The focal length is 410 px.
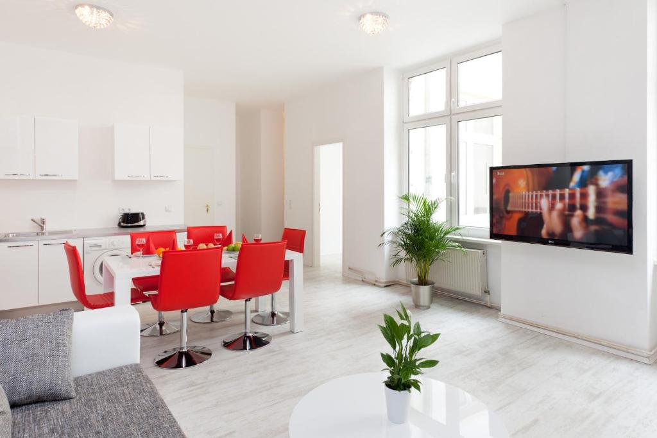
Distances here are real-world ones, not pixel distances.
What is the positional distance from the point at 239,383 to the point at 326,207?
6.05 meters

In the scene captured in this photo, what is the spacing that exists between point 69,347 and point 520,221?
3.53 meters

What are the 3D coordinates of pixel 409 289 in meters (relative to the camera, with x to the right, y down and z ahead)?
(1.08, 0.94, 5.43)

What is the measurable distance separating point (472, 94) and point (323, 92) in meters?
2.59

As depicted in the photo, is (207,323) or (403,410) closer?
(403,410)

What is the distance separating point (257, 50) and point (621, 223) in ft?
13.2

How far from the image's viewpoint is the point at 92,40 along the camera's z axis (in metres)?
4.47

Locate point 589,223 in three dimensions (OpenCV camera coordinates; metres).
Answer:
(2.08, 0.04, 3.26)

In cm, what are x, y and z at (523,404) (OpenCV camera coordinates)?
(119, 113, 250)

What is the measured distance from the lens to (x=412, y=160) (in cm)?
562

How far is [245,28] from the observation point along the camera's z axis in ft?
13.6

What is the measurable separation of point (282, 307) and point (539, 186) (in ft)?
9.56

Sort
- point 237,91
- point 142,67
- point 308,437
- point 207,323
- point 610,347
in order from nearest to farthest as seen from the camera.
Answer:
point 308,437 < point 610,347 < point 207,323 < point 142,67 < point 237,91

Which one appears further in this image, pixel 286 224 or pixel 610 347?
pixel 286 224

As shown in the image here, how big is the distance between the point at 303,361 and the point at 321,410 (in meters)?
1.56

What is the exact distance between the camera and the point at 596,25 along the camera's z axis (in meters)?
3.35

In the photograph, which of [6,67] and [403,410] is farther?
[6,67]

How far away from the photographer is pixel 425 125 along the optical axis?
5328 mm

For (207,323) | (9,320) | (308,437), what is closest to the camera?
(308,437)

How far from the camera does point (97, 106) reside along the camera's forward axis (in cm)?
507

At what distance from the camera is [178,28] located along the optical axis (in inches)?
163

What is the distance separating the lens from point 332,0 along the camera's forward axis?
358 centimetres

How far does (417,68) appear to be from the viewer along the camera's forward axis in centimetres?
546
